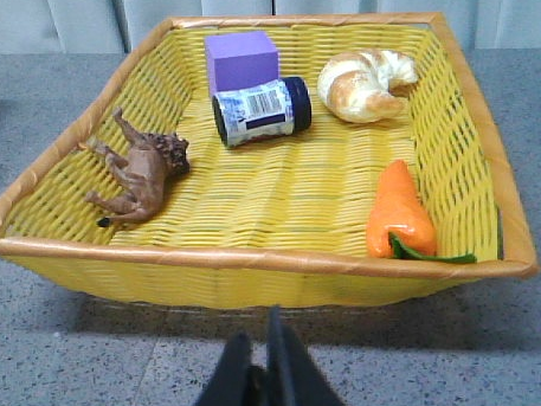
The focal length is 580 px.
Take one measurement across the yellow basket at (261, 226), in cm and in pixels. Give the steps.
True span: about 30.0 cm
Edges: (28, 167), (505, 157)
Span in the image = sqrt((505 - 28)^2 + (167 - 157)^2) = 477 px
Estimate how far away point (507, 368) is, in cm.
31.0
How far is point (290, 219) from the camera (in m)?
0.417
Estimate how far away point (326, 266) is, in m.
0.284
